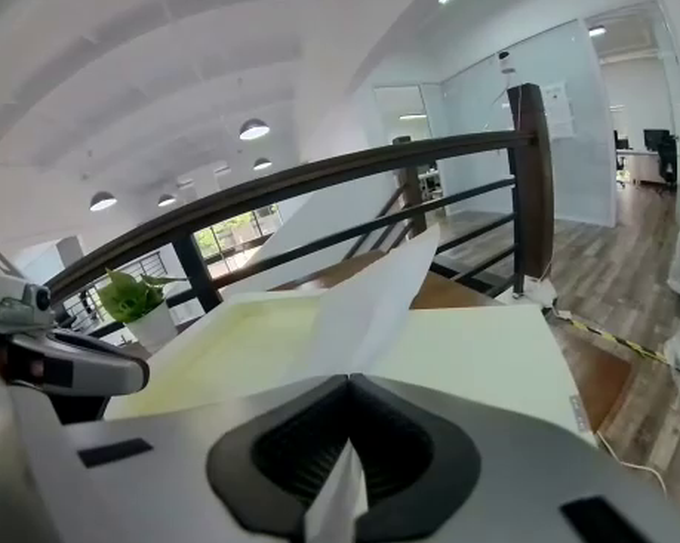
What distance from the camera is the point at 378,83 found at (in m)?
2.72

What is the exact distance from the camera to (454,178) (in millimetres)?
3402

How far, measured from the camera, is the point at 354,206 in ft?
7.20

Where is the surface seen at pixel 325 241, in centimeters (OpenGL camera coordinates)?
(-4.6, 9.1, -68.4)

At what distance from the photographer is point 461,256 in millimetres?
2133

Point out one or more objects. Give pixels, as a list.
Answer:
- sheet [380, 299]

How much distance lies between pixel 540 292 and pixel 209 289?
167.3 centimetres

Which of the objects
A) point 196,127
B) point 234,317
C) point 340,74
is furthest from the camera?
point 196,127

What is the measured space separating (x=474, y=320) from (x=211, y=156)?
243.12 inches

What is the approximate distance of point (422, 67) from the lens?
2.71 meters

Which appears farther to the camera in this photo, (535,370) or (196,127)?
(196,127)

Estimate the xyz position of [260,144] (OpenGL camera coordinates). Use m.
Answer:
(-1.959, 3.083, -4.859)

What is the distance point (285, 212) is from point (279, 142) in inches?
70.10

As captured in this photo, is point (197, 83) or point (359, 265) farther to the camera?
point (197, 83)

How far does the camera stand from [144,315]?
363 millimetres

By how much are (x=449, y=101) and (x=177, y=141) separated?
17.818ft

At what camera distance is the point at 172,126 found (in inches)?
133.79

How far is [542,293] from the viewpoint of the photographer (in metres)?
1.06
